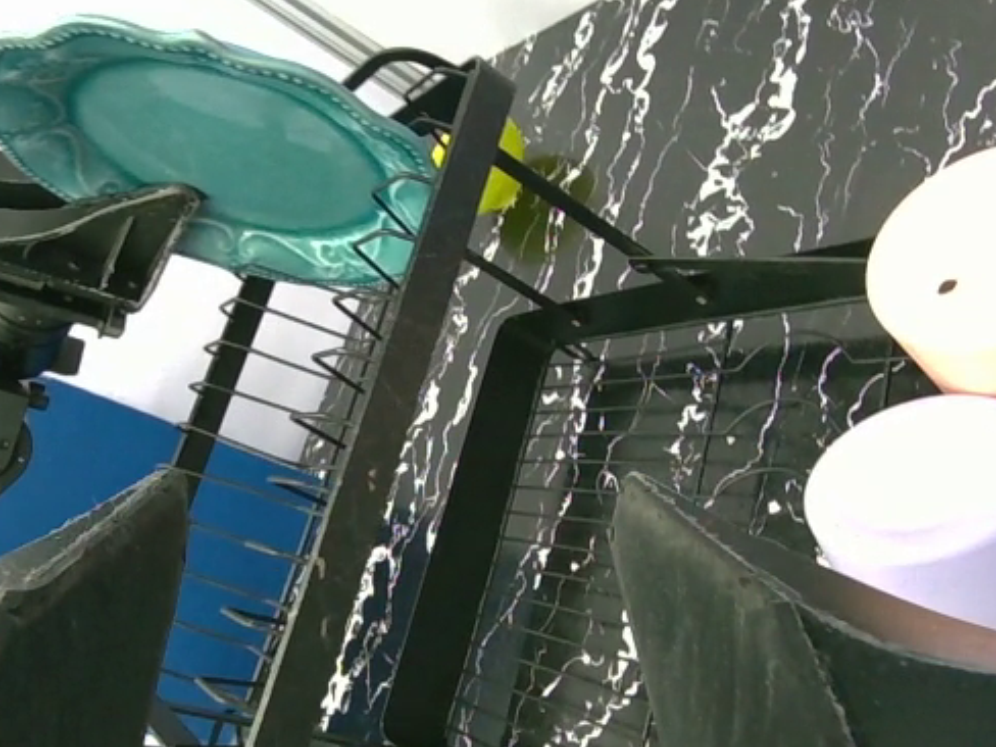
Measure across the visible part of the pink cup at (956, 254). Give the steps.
True size ~ 6.3 cm
Endpoints: (956, 162), (956, 390)
Size in pixels = 390 - 162 = 228 px
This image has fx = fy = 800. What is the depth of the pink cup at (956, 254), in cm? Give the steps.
Depth = focal length * true size / size in pixels = 800 * 6.3 / 228 = 22.1 cm
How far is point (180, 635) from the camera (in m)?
0.750
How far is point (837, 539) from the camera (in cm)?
21.0
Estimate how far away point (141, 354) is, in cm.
84.6
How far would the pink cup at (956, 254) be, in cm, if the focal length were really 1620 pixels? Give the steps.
Depth = focal length * true size / size in pixels = 1620 * 6.3 / 228 = 44.8 cm
